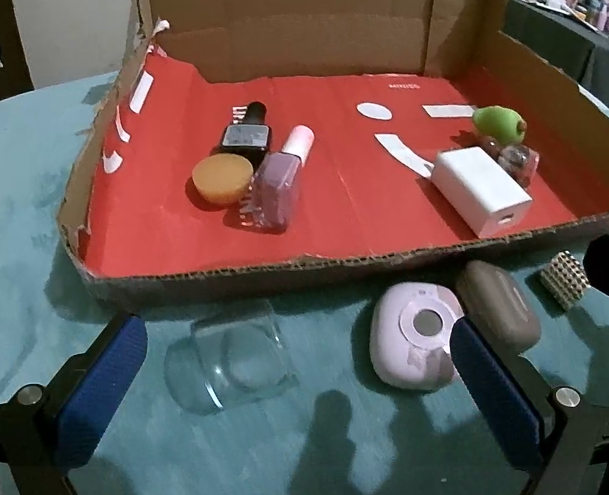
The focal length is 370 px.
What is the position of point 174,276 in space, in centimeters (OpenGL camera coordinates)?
(-5.3, -1.2, -14.5)

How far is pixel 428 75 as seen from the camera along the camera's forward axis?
0.368m

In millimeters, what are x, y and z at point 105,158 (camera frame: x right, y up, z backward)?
(-111, 48, -181)

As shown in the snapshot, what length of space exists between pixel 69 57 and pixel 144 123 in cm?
136.6

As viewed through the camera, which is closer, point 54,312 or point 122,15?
point 54,312

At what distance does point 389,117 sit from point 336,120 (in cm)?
5.1

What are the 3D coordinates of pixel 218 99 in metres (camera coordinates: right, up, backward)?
(-0.079, 0.135, -0.315)

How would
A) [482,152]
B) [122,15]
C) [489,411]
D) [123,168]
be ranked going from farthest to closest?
[122,15] > [482,152] > [123,168] > [489,411]

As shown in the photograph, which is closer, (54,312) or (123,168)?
(54,312)

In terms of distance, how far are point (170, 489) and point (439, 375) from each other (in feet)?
0.393

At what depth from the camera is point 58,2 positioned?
3.035ft

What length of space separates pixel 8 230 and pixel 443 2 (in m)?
0.445

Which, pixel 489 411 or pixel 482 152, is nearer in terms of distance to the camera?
pixel 489 411

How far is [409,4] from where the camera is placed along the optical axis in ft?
1.000

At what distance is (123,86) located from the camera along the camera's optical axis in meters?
0.209

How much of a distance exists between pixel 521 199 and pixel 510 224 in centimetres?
2.0

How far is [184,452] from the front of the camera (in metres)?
0.132

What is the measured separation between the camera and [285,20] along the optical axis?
304 millimetres

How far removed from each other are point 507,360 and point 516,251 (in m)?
0.132

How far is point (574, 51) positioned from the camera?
0.731 metres

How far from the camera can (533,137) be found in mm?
283

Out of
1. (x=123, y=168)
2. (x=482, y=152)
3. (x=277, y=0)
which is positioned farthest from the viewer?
(x=277, y=0)

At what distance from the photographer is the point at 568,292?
6.79 inches
